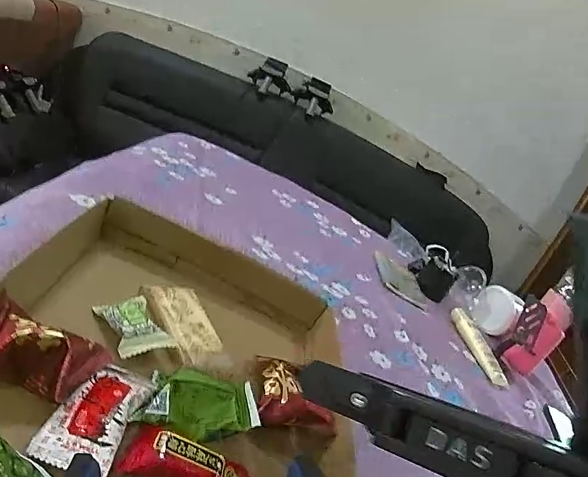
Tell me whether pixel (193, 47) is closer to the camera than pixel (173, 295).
No
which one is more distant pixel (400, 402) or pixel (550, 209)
Pixel (550, 209)
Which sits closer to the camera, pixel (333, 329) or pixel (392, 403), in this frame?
Pixel (392, 403)
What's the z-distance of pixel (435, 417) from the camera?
4.6 inches
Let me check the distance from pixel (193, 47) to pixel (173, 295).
64.8 inches
